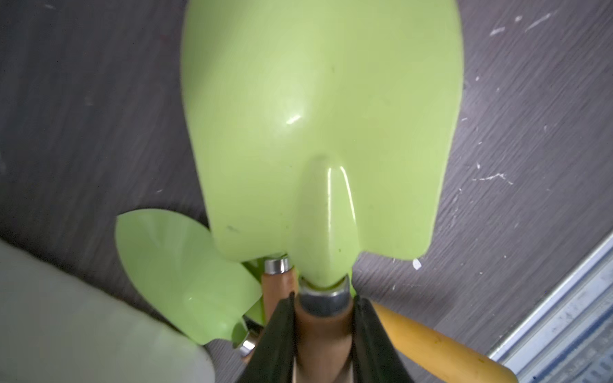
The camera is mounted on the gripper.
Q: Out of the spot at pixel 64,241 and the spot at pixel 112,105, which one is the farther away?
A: The spot at pixel 64,241 is deeper.
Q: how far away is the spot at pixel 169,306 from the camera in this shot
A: Somewhere near 6.2 inches.
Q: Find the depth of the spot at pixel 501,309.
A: Somewhere near 7.3 inches.
